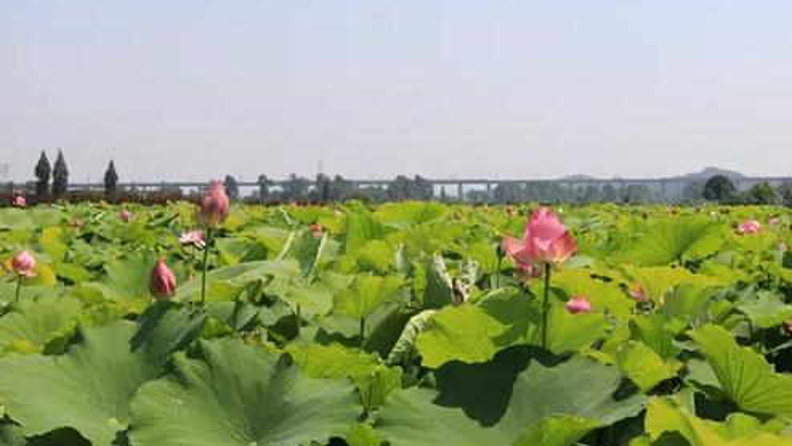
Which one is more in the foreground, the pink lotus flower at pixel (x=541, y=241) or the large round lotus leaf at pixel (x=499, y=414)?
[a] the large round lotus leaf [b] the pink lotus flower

a

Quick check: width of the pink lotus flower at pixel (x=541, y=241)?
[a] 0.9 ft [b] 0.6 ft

b

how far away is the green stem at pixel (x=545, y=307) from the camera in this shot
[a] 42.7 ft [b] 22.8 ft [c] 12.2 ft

c

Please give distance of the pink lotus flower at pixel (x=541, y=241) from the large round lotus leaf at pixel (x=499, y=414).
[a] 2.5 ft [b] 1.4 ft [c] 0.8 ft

a

